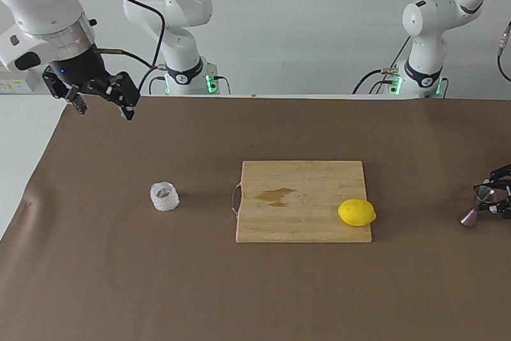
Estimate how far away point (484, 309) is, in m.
0.864
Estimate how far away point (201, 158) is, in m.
1.106
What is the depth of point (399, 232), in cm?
97.6
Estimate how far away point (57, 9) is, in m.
0.516
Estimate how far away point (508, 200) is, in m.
0.873
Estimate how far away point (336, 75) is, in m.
1.986
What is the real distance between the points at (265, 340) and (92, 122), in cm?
82.0
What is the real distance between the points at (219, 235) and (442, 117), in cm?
75.4
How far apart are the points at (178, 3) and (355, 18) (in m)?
0.900
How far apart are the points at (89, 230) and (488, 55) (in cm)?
186.4
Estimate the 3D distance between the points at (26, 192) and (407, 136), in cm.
105.9
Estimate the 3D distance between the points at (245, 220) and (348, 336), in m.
0.357
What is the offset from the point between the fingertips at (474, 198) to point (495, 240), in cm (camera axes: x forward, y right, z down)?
4.0, 6.9, 10.5
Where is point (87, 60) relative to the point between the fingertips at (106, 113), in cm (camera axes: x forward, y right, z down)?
-13.9, 3.8, -6.2
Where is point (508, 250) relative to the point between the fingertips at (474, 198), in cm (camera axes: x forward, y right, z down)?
2.5, 9.2, 12.6
